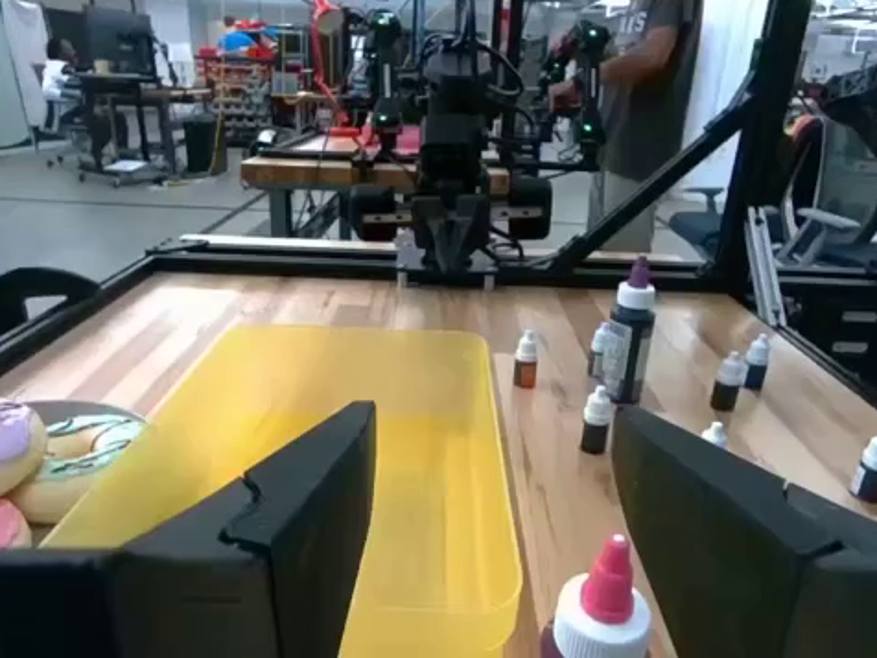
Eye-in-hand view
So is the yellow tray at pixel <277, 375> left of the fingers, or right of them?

left

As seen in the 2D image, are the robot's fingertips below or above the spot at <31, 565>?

above

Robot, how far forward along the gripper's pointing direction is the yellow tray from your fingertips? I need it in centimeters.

31.2

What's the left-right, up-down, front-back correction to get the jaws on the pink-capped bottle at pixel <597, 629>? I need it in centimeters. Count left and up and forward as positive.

-3.3, -8.9, 4.1

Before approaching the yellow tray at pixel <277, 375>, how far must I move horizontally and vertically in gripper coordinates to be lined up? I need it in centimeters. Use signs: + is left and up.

14.3, -12.7

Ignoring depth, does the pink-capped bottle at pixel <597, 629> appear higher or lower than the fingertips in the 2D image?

lower

